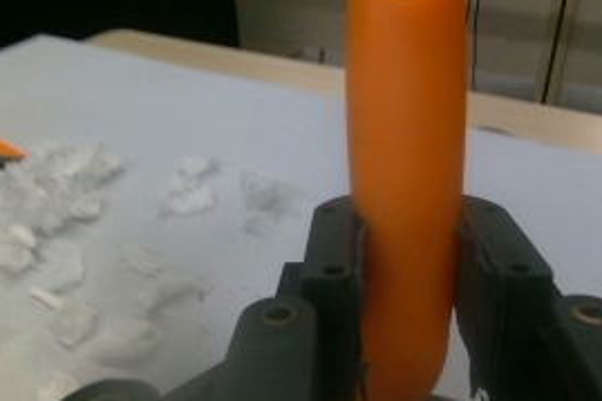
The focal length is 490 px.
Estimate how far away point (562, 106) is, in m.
1.439
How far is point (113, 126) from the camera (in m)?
0.398
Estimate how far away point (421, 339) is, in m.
0.091
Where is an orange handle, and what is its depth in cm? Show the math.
Location: (406, 28)
Edges: (356, 205), (458, 211)
Size in the image = √((458 - 356)² + (211 - 205)²) = 102 px
True size ≈ 1.9 cm
Distance = focal length × true size / size in the image = 490 × 1.9 / 102 = 9.1 cm
